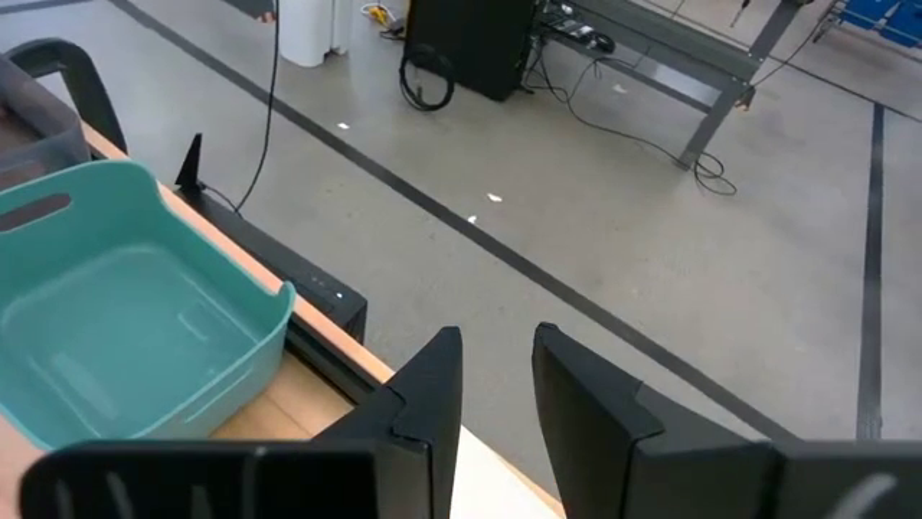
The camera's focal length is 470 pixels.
how much do we shift the wrist sideways to center the fingers on the teal bin at (x=141, y=325)
In cm, please. Round it. Format: JSON Count left as positive.
Answer: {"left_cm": 24}
From the tips of the fingers, how far forward along the approach axis is the teal bin at (x=141, y=325), in cm? Round it. Format: JSON
Answer: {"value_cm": 21}
